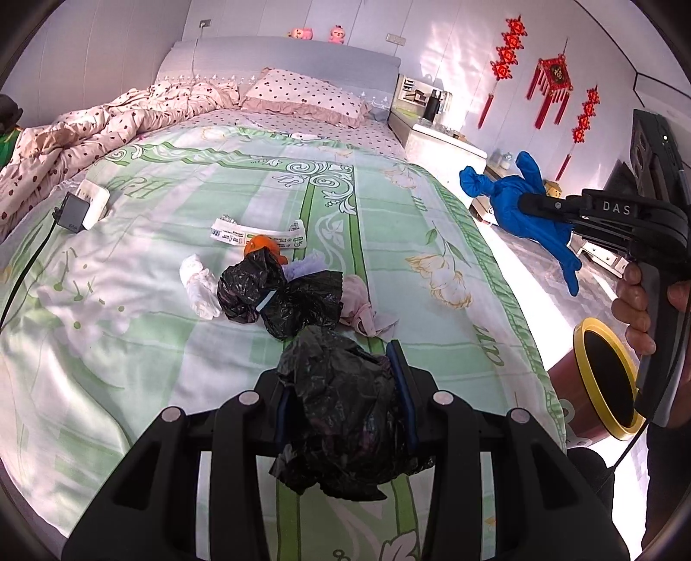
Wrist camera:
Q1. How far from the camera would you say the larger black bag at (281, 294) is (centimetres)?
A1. It's 25.0 cm away.

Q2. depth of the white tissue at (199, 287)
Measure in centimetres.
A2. The depth is 23.8 cm.

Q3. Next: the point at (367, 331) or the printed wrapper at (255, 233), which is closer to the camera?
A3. It looks like the point at (367, 331) is nearer.

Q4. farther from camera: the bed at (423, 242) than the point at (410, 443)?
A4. yep

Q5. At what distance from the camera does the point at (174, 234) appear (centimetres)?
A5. Roughly 32.4 cm from the viewpoint.

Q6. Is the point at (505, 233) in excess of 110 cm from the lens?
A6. yep

